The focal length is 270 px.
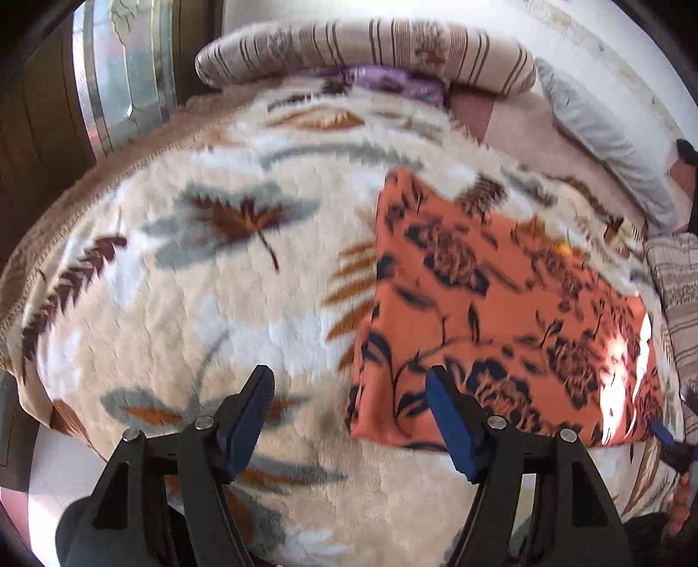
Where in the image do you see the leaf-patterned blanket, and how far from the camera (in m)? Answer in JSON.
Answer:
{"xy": [196, 314], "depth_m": 0.163}

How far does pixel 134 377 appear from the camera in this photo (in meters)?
0.131

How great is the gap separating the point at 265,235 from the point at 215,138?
243 mm

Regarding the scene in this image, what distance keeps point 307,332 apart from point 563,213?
1.805ft

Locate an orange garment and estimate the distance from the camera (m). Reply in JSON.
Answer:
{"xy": [501, 314], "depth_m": 0.186}

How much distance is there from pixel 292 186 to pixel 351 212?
70 millimetres

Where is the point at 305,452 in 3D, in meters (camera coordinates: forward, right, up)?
(0.130, -0.024, -0.085)

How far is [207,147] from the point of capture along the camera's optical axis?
11.39 inches

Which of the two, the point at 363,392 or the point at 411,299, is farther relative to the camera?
the point at 411,299

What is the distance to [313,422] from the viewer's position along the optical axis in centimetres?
13.9

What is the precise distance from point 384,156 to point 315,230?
0.187m

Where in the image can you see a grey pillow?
[611, 152]

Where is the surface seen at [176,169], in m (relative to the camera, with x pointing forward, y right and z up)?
(0.250, -0.211, 0.159)

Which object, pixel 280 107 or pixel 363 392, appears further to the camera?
pixel 280 107

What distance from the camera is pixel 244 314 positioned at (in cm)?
16.9

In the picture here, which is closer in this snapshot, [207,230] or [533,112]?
[207,230]

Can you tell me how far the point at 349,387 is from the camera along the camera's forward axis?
153 mm

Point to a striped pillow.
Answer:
(361, 52)

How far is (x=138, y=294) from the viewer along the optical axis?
0.159m

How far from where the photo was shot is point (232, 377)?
0.146 m

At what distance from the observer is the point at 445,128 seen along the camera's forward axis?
0.452 meters
